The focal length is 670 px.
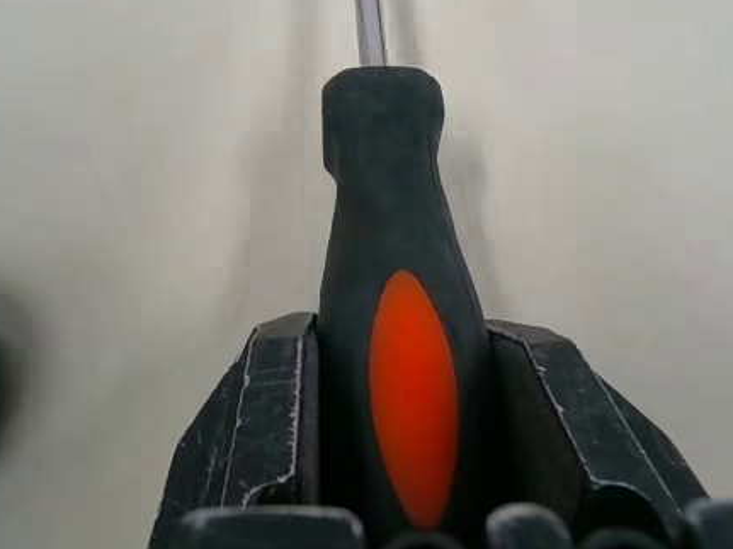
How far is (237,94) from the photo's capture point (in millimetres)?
134

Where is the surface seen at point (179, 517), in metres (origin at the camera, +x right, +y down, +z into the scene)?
(-0.017, 0.022, 0.060)

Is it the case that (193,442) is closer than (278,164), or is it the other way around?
(193,442)

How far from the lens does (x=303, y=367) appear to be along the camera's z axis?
8.0cm

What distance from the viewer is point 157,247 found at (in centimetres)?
11.7

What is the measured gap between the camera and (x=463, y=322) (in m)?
0.089

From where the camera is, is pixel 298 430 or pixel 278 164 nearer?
pixel 298 430

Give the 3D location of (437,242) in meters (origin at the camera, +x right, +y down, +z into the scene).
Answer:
(0.010, -0.005, 0.098)

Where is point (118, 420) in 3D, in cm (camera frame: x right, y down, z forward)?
(-3.8, 2.2, 10.0)

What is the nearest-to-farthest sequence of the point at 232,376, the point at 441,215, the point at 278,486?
1. the point at 278,486
2. the point at 232,376
3. the point at 441,215

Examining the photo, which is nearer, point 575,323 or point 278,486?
point 278,486

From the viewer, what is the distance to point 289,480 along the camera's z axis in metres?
0.060

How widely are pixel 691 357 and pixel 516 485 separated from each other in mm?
40

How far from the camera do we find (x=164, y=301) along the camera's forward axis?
0.110 meters

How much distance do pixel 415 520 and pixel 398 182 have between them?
0.173 feet

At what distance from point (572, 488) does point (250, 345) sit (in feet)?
0.145

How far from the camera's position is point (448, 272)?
3.71 inches

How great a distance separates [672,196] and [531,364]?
5.9cm

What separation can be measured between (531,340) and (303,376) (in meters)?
0.029

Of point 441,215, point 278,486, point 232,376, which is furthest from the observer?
point 441,215

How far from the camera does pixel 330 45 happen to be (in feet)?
0.463

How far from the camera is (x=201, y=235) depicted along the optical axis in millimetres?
116
